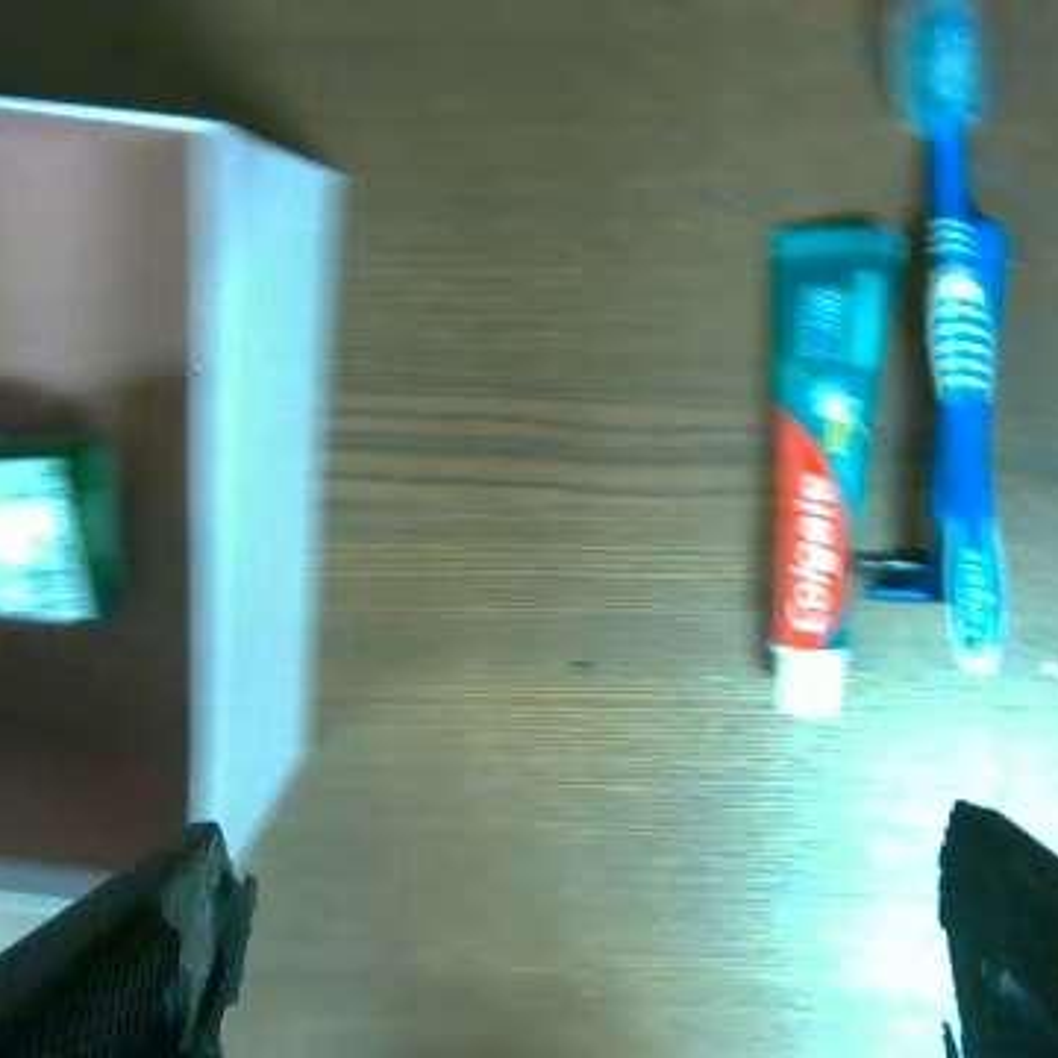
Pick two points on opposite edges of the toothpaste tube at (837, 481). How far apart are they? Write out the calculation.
True size ≈ 15.5 cm
Edge pixels: (837, 224), (837, 715)
Size in pixels = 715 - 224 = 491 px
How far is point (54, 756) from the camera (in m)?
0.321
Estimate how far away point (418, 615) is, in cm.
31.4
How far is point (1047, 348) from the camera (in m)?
0.283
